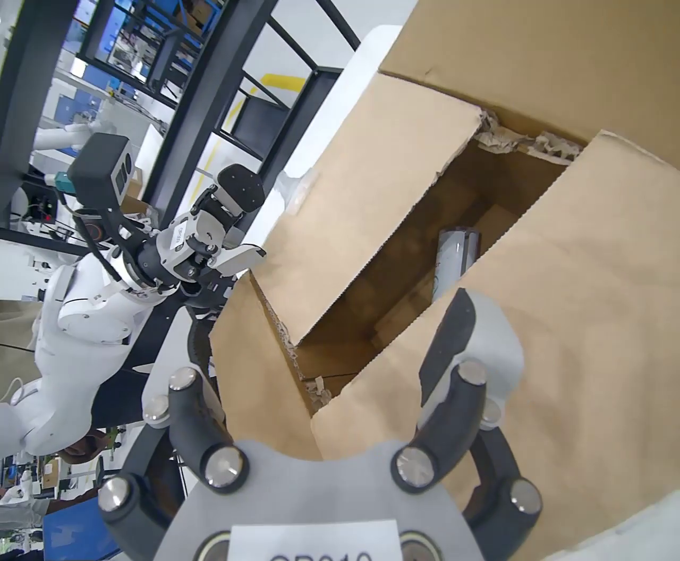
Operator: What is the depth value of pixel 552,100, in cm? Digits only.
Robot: 12.9
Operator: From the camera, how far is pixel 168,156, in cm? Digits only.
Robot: 73.1
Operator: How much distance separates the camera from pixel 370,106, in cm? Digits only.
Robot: 21.9
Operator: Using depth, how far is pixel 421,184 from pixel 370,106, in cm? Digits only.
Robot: 9.8
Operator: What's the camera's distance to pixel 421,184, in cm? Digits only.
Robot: 17.7
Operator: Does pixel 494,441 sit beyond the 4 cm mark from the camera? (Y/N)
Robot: Y
